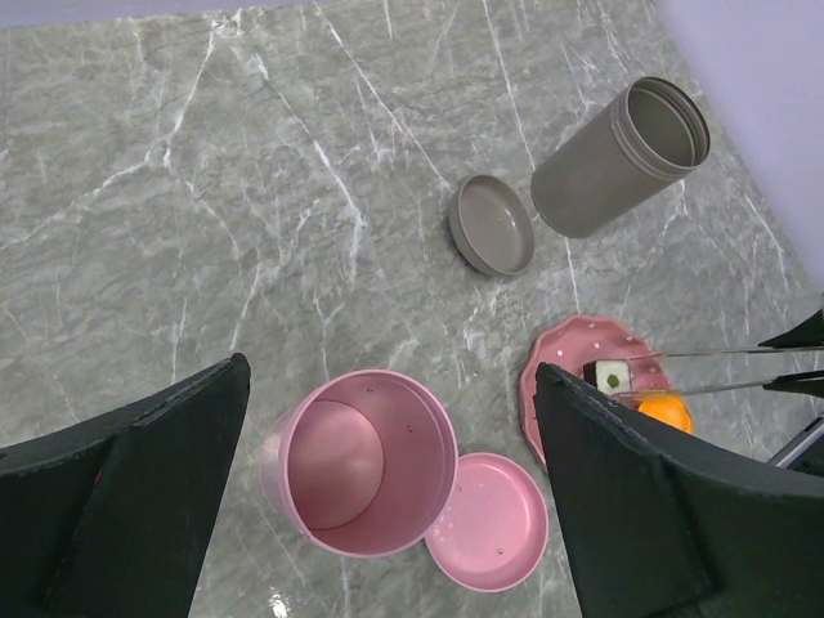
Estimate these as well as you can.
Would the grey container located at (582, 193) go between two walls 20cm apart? yes
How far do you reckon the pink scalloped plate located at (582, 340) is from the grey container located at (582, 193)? Just about 15.7cm.
